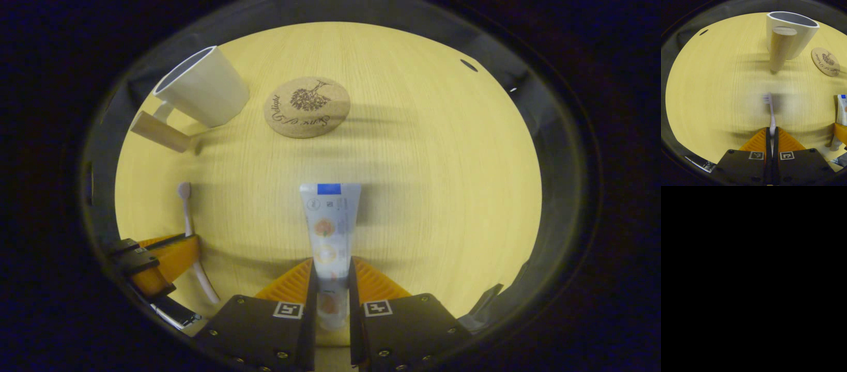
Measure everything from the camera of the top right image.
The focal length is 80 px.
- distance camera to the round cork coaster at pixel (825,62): 5.5 in.
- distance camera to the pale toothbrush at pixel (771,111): 5.9 in.
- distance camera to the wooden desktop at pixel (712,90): 7.1 in.
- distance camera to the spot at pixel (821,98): 5.3 in.
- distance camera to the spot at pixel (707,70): 7.6 in.
